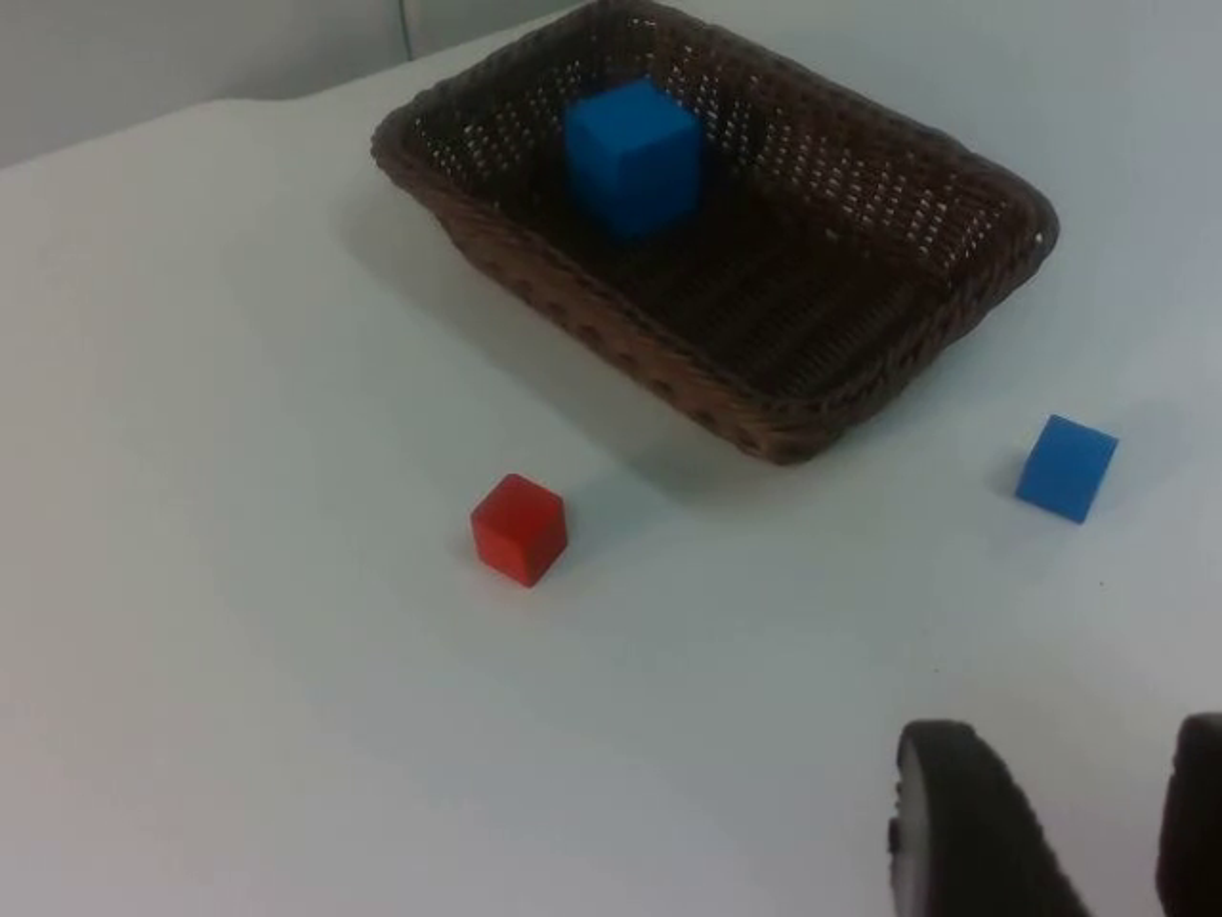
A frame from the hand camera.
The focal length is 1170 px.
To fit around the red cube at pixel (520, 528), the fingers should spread 3.7 centimetres.
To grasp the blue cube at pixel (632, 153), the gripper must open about 6.7 centimetres.
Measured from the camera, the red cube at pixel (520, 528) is 46.3 centimetres away.
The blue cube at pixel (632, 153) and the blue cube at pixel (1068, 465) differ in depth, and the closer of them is the blue cube at pixel (1068, 465).
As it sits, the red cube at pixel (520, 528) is 3.0 centimetres tall.
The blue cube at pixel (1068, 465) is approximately 2.9 centimetres in width.
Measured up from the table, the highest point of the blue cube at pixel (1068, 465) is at 2.8 centimetres.
